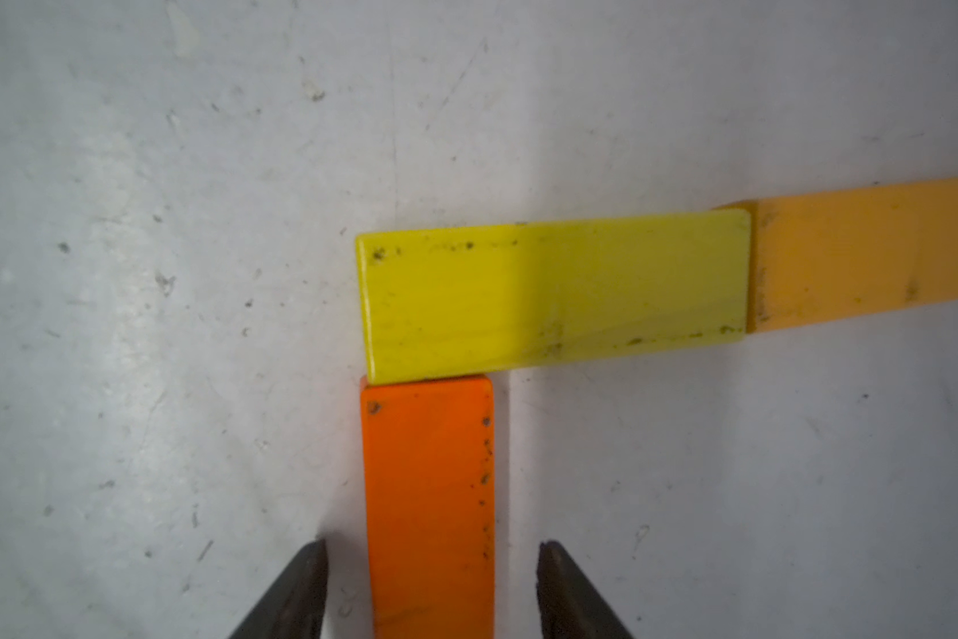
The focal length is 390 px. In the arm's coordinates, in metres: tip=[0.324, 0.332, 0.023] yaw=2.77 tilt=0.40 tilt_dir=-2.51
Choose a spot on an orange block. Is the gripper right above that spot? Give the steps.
Orange block: pixel (430, 506)
Spot straight below the gripper: (434, 564)
Offset right in the picture ≈ -0.003 m
Offset up in the picture ≈ 0.018 m
Picture right, in the arm's axes = (cos(yaw), sin(yaw)) = (cos(2.77), sin(2.77)) = (-0.932, 0.363)
Picture up, in the arm's axes = (-sin(yaw), cos(yaw)) = (-0.363, -0.932)
Move = offset right · picture right + offset up · picture up = -0.003 · (-0.932, 0.363) + 0.018 · (-0.363, -0.932) = (-0.004, -0.018) m
Target = tip + move = (0.324, 0.332) + (-0.004, -0.018) = (0.320, 0.314) m
Distance to move = √((-0.004)² + (-0.018)²) = 0.018 m
Lined up (within 0.02 m)? 0.018 < 0.02, so yes
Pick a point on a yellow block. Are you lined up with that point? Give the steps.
Yellow block: pixel (552, 298)
Spot straight below the gripper: (434, 564)
Offset right in the picture ≈ 0.022 m
Offset up in the picture ≈ 0.061 m
Picture right, in the arm's axes = (cos(yaw), sin(yaw)) = (cos(2.77), sin(2.77)) = (-0.932, 0.363)
Picture up, in the arm's axes = (-sin(yaw), cos(yaw)) = (-0.363, -0.932)
Move = offset right · picture right + offset up · picture up = 0.022 · (-0.932, 0.363) + 0.061 · (-0.363, -0.932) = (-0.043, -0.049) m
Target = tip + move = (0.324, 0.332) + (-0.043, -0.049) = (0.281, 0.283) m
Distance to move = √((-0.043)² + (-0.049)²) = 0.065 m
Lined up (within 0.02 m)? 0.065 ≥ 0.02, so no
